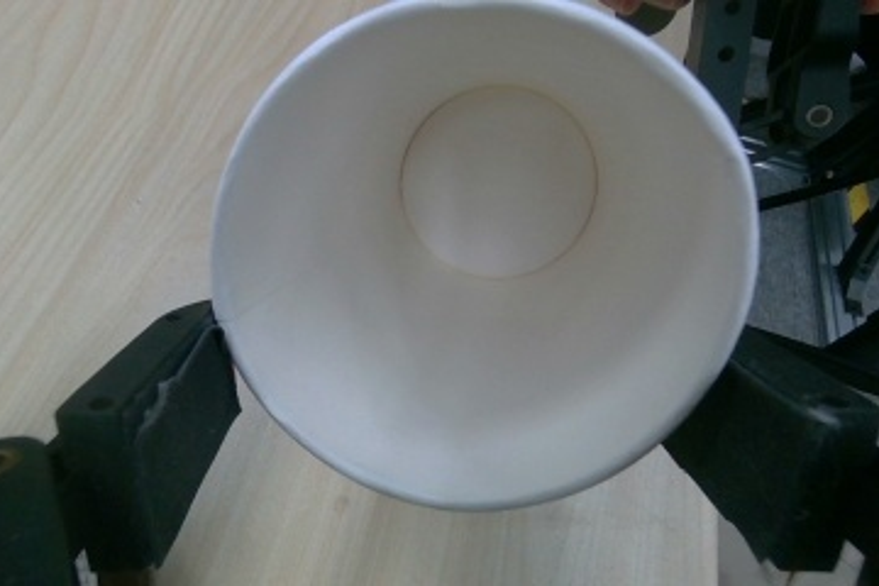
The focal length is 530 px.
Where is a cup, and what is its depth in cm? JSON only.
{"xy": [489, 245], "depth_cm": 12.0}
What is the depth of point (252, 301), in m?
0.09
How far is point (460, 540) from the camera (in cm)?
20.0
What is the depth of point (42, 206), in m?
0.23
